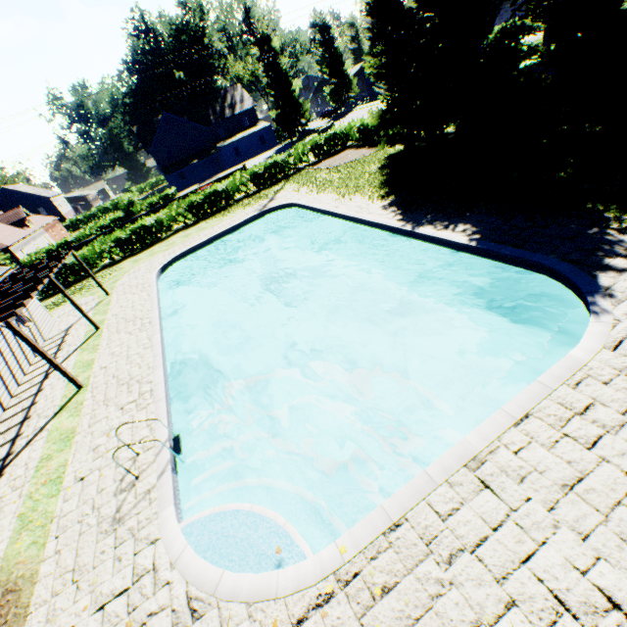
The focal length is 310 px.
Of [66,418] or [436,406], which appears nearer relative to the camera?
[436,406]

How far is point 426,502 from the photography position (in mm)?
4531

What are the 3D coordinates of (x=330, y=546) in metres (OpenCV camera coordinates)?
(0.25, 3.33, 4.48)

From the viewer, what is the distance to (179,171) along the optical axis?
171 ft

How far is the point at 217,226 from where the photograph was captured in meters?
22.9

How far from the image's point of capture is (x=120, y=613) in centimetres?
479

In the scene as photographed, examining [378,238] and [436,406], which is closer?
[436,406]

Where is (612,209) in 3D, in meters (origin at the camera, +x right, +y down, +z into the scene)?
(7.96, -2.77, 8.34)

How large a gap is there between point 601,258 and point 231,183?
2629cm

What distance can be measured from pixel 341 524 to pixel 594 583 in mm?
3142

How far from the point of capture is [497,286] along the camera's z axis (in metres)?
9.38

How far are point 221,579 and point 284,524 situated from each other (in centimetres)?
111

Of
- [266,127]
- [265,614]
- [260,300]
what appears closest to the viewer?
[265,614]

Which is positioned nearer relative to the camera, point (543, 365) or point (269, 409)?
point (543, 365)

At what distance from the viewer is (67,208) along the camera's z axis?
6769 centimetres

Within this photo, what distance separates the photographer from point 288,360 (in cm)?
1184

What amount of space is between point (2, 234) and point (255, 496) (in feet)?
178

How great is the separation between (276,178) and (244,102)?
40303 mm

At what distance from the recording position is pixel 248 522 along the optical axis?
5.29 metres

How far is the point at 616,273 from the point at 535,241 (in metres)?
2.18

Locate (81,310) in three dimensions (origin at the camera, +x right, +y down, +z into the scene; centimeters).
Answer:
(-1042, -15, 1409)

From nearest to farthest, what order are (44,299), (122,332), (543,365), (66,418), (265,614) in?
(265,614)
(543,365)
(66,418)
(122,332)
(44,299)

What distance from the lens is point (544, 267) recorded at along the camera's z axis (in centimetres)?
771
